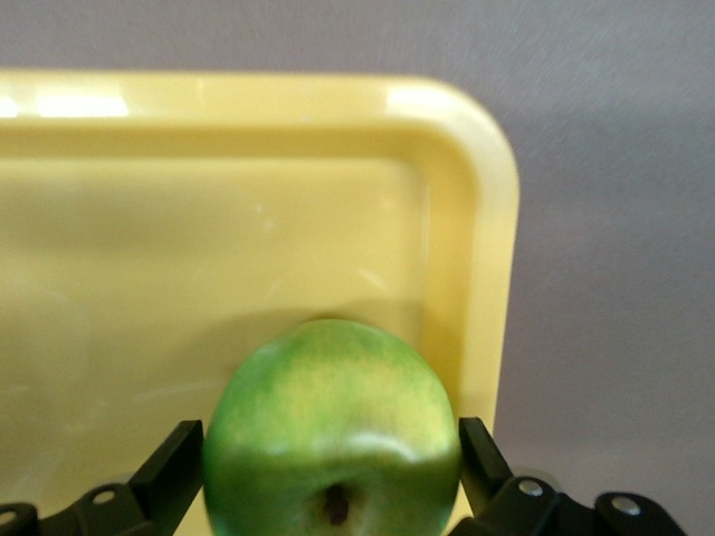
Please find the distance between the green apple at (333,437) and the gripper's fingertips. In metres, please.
0.056 m

